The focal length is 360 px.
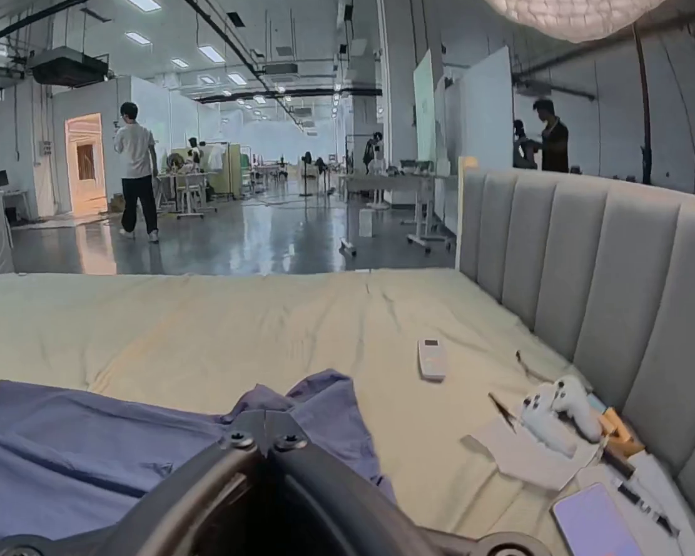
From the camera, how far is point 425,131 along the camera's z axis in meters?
4.058

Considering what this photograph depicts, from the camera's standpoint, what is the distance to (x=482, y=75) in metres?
2.751

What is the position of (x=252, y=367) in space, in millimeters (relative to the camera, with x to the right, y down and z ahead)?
(-173, 169, 634)

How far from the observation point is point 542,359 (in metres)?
0.658

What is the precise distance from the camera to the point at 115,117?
18.299 ft

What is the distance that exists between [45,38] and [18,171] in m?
2.969

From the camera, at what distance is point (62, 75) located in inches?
180.31

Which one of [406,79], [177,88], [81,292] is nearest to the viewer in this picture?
[81,292]

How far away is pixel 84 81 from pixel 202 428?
8.116 meters

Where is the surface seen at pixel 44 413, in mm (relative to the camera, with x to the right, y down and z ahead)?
(-469, 231, 394)

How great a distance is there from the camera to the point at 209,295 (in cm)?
96.0

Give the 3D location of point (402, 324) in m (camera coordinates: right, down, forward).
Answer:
(0.131, 0.107, 0.829)

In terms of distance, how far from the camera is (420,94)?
161.75 inches

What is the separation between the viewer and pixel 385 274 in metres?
1.188

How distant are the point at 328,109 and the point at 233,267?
16.338ft

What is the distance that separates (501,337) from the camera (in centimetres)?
75.5

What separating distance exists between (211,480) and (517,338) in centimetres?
79.8

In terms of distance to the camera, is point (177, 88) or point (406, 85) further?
point (177, 88)

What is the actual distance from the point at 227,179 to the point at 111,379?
21.617 feet

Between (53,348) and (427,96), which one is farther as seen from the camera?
(427,96)

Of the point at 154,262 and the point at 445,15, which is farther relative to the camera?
the point at 445,15

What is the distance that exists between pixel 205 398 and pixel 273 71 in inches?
302.96

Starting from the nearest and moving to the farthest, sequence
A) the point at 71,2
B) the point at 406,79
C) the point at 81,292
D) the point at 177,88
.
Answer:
the point at 81,292, the point at 71,2, the point at 406,79, the point at 177,88
